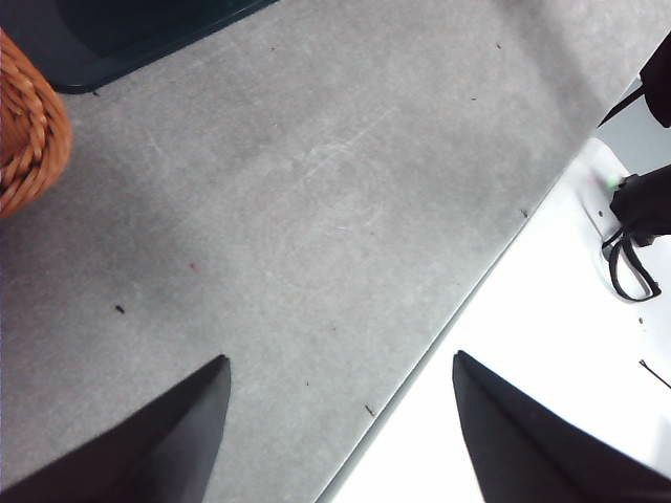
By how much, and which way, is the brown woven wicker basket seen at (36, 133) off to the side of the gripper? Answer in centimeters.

left by 12.6cm

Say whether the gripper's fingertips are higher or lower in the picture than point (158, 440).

higher

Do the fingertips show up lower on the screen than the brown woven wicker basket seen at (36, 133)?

yes

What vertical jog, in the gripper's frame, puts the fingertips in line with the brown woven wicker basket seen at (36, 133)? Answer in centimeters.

up by 4.8cm

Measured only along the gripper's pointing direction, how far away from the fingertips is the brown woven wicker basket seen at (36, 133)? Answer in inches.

approximately 3.7in

